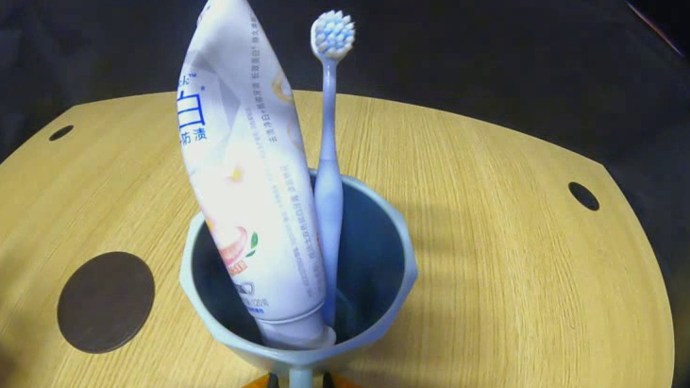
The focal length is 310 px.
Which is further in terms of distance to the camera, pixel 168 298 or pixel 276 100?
pixel 168 298

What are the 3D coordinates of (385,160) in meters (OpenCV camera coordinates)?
(0.043, -0.040, 0.318)

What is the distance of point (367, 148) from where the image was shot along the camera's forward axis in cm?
33.5

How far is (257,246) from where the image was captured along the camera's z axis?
0.092 meters

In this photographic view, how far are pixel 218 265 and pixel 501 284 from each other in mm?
206

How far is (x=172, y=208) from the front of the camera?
0.803 feet

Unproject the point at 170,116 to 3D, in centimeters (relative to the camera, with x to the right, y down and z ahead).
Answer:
(-25.4, -14.7, 39.4)

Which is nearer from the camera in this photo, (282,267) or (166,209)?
(282,267)

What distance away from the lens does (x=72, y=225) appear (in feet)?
0.718

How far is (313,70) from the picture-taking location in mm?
453

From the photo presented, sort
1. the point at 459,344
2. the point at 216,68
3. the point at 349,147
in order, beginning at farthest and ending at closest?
the point at 349,147, the point at 459,344, the point at 216,68

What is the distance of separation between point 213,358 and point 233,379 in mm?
20

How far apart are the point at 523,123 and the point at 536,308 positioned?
1.256 feet

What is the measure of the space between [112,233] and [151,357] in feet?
0.469

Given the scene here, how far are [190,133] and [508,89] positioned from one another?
0.476m

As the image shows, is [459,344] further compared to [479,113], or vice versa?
[479,113]

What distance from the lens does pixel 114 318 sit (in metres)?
0.155

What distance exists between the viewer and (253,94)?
0.090 m

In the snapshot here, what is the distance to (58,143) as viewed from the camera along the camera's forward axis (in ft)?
1.173

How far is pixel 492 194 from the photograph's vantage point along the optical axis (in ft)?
0.957

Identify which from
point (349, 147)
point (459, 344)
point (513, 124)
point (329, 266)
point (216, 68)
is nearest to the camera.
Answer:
point (216, 68)

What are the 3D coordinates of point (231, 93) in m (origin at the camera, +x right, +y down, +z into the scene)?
(-0.033, -0.037, 0.086)

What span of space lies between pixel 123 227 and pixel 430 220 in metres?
0.277
